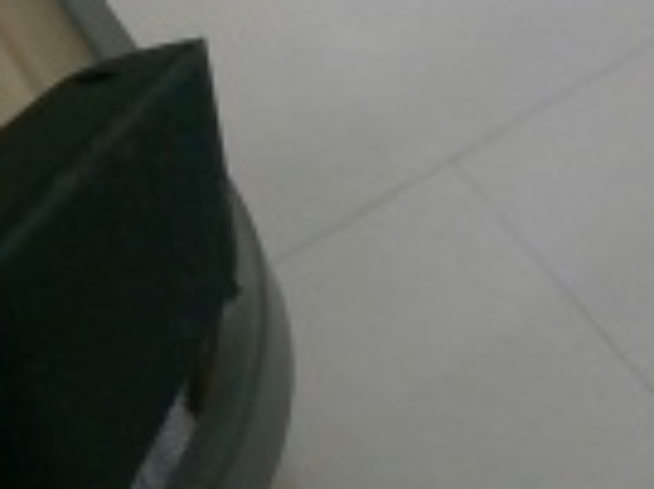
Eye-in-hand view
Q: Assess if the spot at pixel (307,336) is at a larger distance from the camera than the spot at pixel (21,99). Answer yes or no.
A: no
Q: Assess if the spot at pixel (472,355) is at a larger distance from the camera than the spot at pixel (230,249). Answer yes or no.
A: yes
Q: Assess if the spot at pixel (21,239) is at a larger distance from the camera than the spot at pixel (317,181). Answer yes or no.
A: no
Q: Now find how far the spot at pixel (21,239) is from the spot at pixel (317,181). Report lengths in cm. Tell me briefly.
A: 15.2 centimetres or so.
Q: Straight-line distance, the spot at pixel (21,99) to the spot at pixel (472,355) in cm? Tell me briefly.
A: 11.5 centimetres or so.
